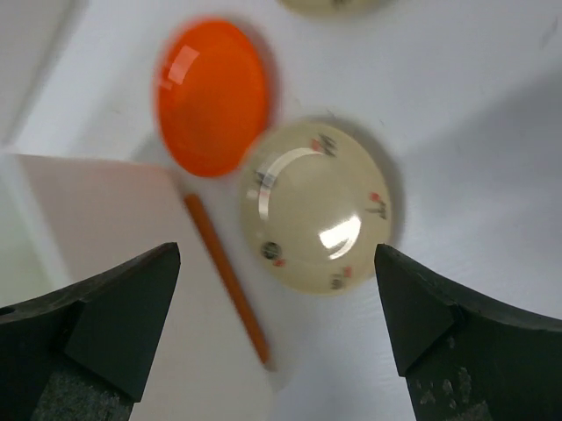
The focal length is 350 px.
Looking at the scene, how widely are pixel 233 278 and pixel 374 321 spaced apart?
0.496 feet

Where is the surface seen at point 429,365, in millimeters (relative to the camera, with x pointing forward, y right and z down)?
(92, 38, 42)

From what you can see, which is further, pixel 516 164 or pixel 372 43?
pixel 372 43

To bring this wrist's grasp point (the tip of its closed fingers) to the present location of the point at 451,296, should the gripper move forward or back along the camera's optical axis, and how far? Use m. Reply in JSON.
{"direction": "back", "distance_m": 0.061}

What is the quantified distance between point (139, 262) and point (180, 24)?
0.33 m

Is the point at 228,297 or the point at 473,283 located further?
the point at 228,297

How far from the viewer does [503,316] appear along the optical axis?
0.07 meters

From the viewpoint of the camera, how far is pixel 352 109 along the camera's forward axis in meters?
0.28

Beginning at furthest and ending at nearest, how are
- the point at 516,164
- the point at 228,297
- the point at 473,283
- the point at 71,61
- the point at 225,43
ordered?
the point at 71,61
the point at 228,297
the point at 225,43
the point at 473,283
the point at 516,164

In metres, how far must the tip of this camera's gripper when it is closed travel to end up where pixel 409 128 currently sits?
0.16

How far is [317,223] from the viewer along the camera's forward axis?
0.31m

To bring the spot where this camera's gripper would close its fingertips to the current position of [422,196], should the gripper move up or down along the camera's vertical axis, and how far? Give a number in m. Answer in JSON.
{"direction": "up", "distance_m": 0.027}

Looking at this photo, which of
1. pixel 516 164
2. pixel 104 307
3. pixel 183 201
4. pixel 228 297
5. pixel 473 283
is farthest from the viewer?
pixel 183 201

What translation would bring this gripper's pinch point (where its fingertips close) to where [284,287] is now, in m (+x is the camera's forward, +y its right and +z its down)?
(0.192, 0.002, 0.059)

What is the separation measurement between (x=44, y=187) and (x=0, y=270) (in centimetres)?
25.4

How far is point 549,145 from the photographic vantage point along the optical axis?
0.692 feet

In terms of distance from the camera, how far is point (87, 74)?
468 millimetres

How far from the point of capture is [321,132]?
285 mm

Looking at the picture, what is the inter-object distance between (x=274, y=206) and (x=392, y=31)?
0.575 ft

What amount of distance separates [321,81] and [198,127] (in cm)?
14.5

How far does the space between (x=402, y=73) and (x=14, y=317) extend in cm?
25.8

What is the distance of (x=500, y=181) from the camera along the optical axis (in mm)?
228

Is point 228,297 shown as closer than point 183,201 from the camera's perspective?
Yes

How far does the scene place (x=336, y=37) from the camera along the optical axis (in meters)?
0.27

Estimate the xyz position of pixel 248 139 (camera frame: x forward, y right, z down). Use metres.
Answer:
(0.327, -0.039, -0.065)

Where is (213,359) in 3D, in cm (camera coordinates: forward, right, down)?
(29.9, -6.5, 13.2)

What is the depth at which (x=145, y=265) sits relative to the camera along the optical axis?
116 millimetres
